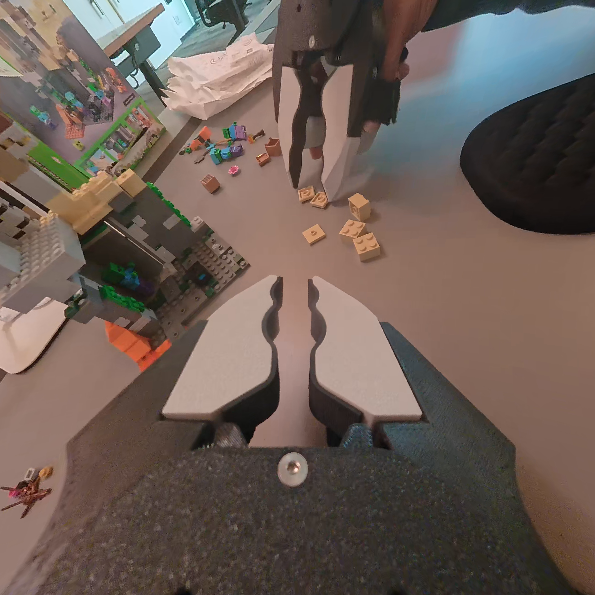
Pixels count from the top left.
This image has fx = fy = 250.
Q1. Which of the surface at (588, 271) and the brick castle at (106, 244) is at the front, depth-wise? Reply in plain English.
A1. Of the brick castle at (106, 244) and the surface at (588, 271), the one nearer the lens is the surface at (588, 271).

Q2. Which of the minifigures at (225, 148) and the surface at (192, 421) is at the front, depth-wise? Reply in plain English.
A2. Of the surface at (192, 421) and the minifigures at (225, 148), the one nearer the lens is the surface at (192, 421).

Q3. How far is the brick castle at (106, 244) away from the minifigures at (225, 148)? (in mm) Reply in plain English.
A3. Taking depth into account, the brick castle at (106, 244) and the minifigures at (225, 148) are 218 mm apart.

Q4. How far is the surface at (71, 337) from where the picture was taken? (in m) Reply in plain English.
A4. Seen from the camera, the surface at (71, 337) lies at a depth of 0.274 m.

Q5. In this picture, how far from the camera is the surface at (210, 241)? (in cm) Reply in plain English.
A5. The distance between the lens and the surface at (210, 241) is 25.8 cm.

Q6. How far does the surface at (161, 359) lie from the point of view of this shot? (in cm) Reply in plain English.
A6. The surface at (161, 359) sits 7.7 cm from the camera.

